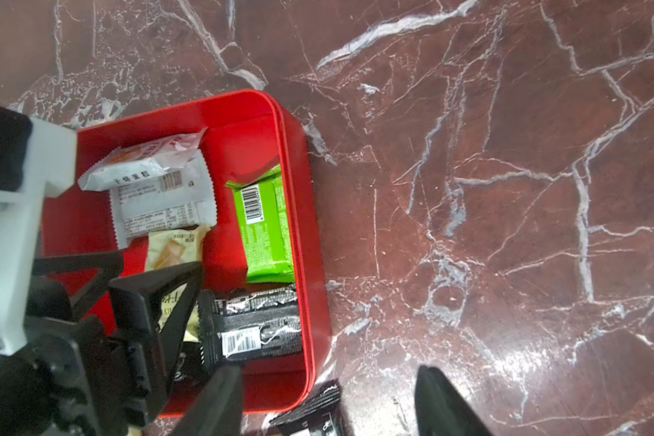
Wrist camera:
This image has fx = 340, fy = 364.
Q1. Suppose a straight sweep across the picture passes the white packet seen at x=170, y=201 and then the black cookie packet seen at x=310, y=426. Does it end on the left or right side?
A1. Right.

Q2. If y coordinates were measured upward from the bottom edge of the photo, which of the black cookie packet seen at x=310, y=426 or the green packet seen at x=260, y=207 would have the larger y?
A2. The green packet.

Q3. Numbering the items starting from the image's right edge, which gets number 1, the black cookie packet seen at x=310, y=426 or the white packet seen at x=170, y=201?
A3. The black cookie packet.

